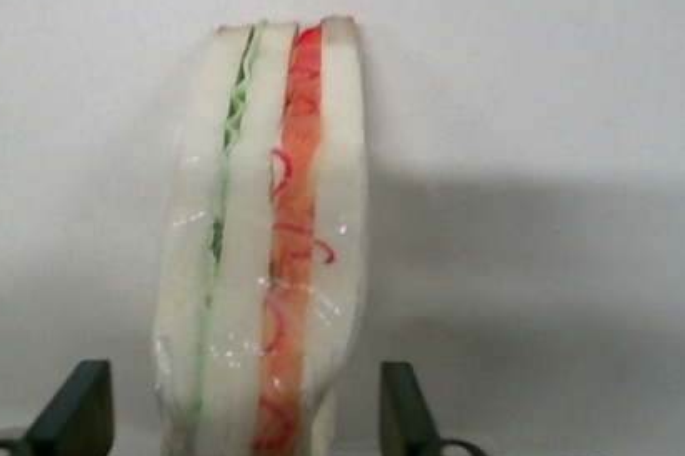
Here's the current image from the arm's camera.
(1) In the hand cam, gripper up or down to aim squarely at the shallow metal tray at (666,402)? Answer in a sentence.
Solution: There isn't a shallow metal tray in this view.
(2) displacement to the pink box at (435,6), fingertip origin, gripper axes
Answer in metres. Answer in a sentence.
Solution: I can't tell, because I don't see any pink box.
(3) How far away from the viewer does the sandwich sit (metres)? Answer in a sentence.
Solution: The estimated depth of the sandwich from the camera is 0.157 m.
